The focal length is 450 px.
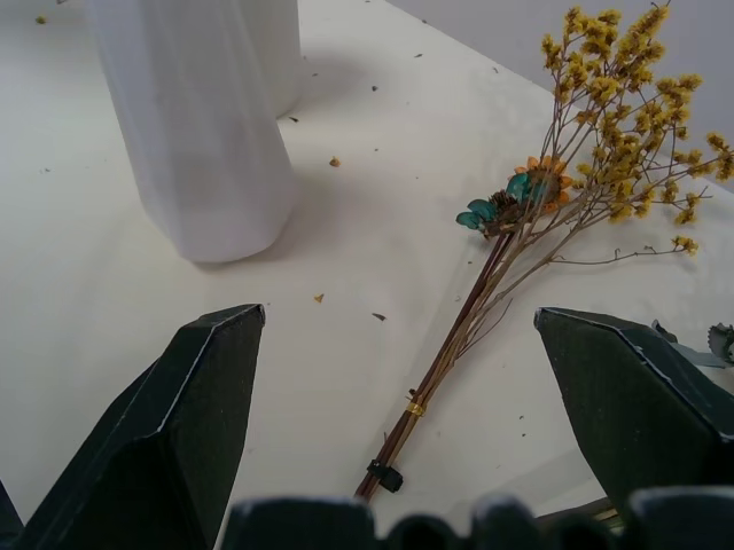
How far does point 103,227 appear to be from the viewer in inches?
9.70

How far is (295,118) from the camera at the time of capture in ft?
1.066

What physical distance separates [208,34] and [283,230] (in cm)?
10.8

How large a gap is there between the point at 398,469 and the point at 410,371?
44 mm

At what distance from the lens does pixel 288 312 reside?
0.229 metres

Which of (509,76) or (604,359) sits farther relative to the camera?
(509,76)

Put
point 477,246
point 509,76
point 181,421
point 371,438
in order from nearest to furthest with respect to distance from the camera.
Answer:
point 181,421 < point 371,438 < point 477,246 < point 509,76

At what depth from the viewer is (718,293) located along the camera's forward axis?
0.829 ft

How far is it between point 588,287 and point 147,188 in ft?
0.771

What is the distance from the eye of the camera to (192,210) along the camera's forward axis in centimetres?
22.8

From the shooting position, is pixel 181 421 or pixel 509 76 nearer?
pixel 181 421

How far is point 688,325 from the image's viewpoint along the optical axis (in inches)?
9.44

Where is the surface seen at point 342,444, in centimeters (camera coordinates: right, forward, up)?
(-0.8, 19.3, -7.3)

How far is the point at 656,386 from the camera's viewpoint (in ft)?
0.218

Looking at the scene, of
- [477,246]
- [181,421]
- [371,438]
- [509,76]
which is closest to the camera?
[181,421]

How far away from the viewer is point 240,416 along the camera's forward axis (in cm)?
8.6

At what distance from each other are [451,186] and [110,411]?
25.6 centimetres

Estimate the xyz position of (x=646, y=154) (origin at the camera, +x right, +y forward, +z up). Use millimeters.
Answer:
(162, 255, 69)

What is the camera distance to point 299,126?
0.320 meters

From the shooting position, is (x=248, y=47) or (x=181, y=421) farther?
(x=248, y=47)

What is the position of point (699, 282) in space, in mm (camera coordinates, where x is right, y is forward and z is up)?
(193, 256, -5)

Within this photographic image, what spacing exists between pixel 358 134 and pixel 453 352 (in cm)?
17.4
